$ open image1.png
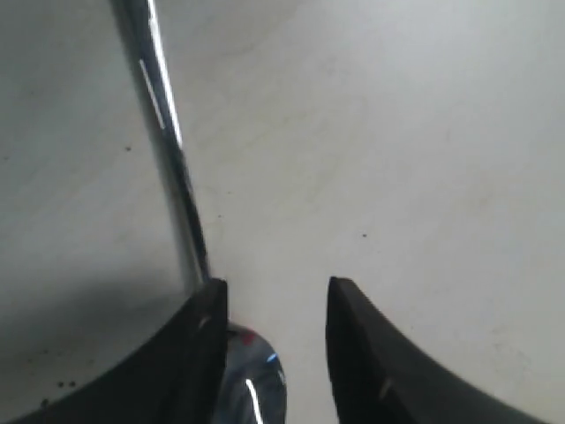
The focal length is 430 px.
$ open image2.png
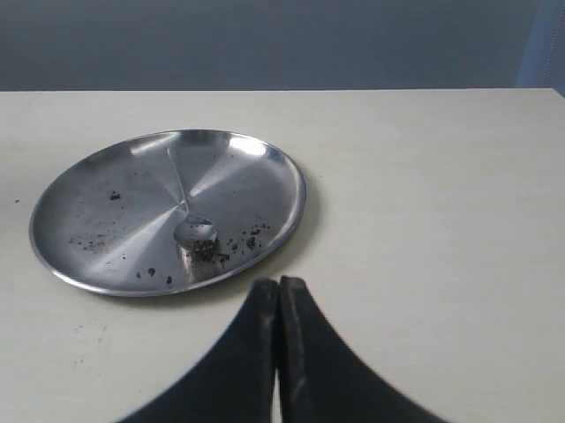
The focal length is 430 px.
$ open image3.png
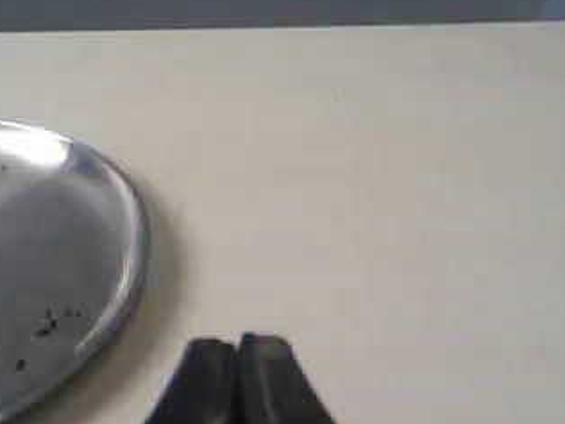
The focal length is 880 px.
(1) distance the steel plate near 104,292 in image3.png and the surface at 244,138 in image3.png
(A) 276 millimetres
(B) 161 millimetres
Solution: B
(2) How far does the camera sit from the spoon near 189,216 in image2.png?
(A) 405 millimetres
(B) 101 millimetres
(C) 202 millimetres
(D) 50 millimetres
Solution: A
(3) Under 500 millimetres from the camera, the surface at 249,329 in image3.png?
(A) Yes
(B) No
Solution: A
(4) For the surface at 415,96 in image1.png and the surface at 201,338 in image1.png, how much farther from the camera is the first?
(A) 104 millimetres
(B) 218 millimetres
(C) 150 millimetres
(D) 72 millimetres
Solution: D
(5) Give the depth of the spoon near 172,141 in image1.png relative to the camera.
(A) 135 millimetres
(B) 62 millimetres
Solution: A
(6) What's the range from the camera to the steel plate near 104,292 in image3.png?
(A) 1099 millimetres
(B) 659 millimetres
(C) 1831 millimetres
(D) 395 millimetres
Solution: D
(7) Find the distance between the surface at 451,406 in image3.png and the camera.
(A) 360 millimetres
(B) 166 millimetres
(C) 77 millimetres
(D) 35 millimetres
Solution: A
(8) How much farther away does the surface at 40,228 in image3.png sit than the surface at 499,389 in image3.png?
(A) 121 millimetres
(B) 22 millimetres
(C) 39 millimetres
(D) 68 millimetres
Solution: D
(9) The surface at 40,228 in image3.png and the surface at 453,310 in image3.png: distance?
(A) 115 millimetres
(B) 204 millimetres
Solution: B
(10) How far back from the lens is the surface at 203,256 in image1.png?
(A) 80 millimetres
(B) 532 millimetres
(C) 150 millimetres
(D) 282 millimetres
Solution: C
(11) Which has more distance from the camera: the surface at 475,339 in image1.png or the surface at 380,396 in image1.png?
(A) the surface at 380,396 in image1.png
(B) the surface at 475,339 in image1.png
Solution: B
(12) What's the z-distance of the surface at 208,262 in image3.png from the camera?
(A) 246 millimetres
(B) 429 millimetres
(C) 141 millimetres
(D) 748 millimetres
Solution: B
